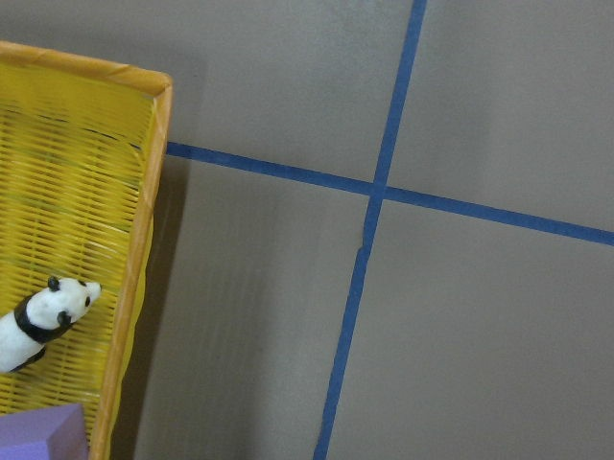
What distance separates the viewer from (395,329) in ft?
1.124

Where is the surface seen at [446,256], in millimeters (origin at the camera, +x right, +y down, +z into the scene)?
(106, 21, 339)

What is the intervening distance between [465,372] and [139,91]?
0.307 meters

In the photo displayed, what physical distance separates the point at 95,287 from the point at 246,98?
0.573ft

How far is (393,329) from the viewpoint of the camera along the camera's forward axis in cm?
34.3

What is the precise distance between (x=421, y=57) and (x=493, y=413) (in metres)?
0.279

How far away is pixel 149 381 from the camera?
347 mm

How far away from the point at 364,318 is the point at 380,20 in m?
0.226

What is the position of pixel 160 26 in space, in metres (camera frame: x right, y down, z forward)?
(-0.112, -0.154, 0.336)

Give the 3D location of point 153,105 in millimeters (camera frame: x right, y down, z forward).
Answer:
(-97, -77, 277)

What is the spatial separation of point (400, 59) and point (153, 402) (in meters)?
0.326

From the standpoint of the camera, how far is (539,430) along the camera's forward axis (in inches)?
13.49

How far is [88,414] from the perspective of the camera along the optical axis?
13.49 inches

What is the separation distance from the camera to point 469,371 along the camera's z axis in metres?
0.343

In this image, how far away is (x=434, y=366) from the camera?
1.125ft

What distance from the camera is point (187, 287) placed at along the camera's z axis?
344 millimetres

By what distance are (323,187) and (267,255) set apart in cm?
6.8

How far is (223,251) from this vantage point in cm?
34.2
